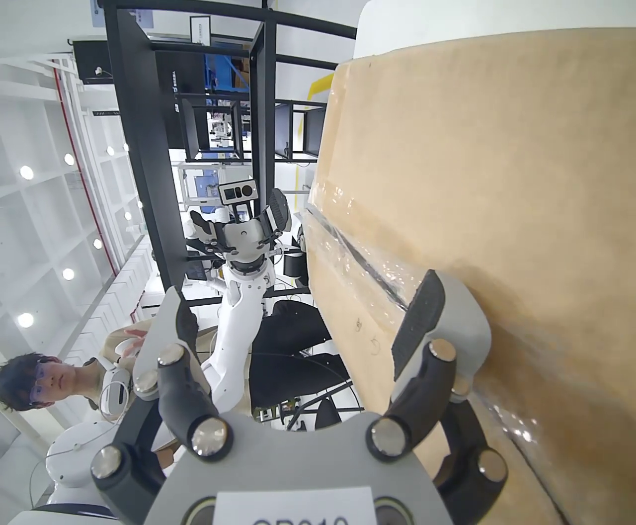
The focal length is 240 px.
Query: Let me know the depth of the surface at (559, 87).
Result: Around 6.4 centimetres.
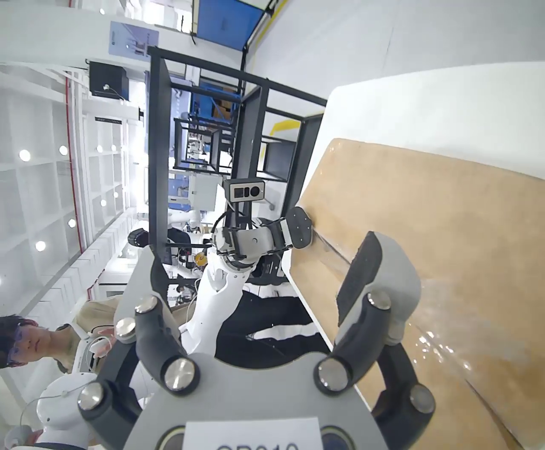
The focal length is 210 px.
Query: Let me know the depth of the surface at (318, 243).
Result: Around 30.0 centimetres.
